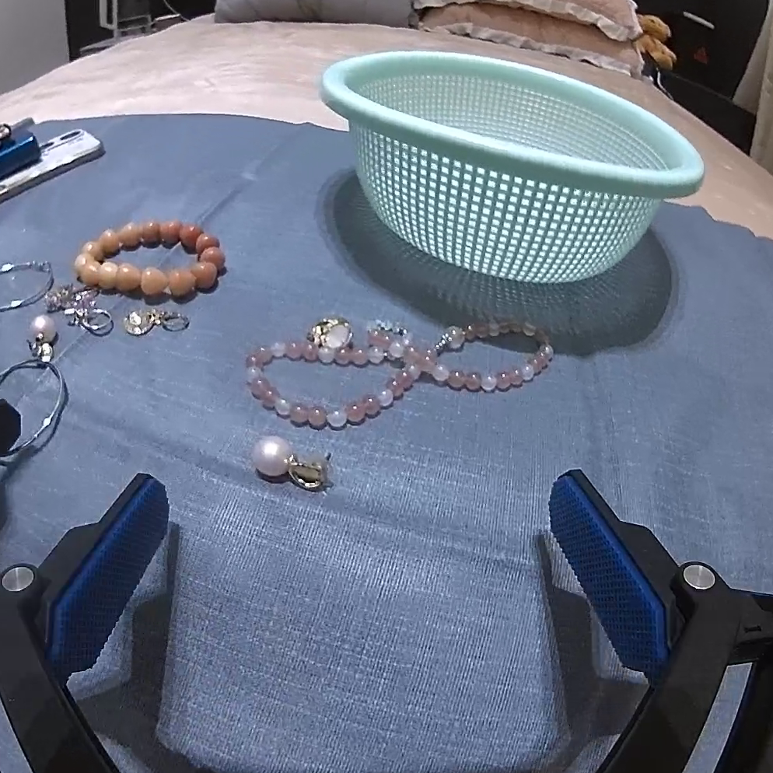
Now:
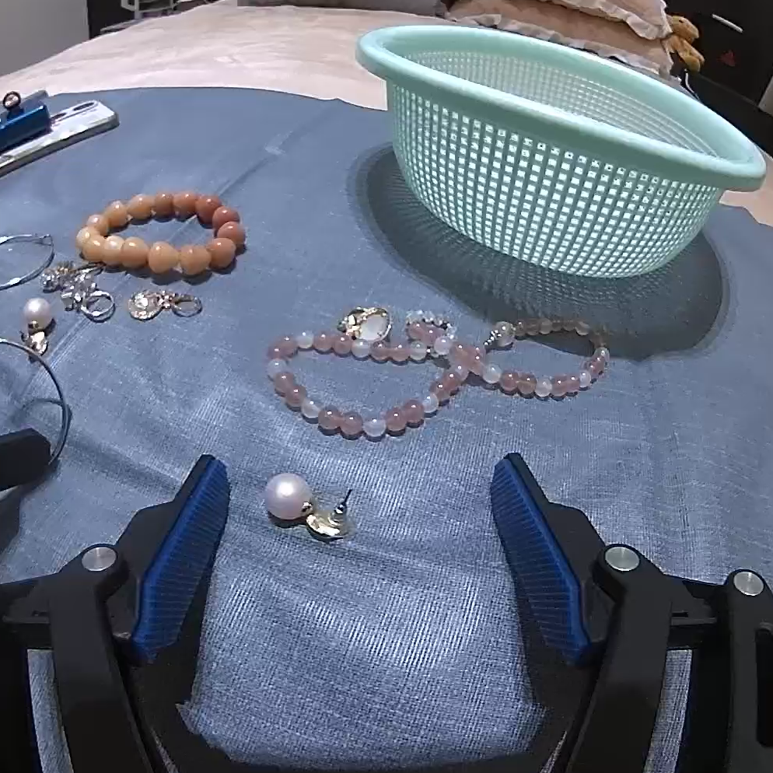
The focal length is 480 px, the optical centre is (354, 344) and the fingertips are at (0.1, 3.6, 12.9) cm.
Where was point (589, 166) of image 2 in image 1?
[537, 189]
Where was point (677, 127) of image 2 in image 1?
[632, 138]
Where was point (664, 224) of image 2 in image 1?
[609, 232]
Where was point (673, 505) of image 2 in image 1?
[608, 482]
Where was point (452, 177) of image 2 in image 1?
[412, 203]
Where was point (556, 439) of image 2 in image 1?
[501, 425]
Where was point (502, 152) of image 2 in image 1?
[458, 181]
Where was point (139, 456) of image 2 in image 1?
[135, 447]
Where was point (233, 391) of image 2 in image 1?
[216, 393]
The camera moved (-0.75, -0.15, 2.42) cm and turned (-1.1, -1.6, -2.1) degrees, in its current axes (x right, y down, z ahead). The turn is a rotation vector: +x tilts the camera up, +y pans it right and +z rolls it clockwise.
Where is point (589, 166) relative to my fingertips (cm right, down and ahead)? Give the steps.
Match in image 1: (537, 189)
Lens distortion: too large to triangulate
Estimated depth ≈ 13.2 cm
Right of the camera ≈ 7.5 cm
Down from the camera ≈ -5.6 cm
Offset = (right, down, depth) − fingertips = (7.5, -5.6, 13.2) − (0.1, 3.6, 12.9) = (7.4, -9.2, 0.3) cm
Between the fingers? no
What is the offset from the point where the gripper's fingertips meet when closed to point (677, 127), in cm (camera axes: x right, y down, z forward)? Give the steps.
Match in image 1: (632, 138)
Lens distortion: too large to triangulate
Estimated depth ≈ 21.7 cm
Right of the camera ≈ 19.4 cm
Down from the camera ≈ -13.0 cm
Offset = (right, down, depth) − fingertips = (19.4, -13.0, 21.7) − (0.1, 3.6, 12.9) = (19.3, -16.6, 8.8) cm
Between the fingers? no
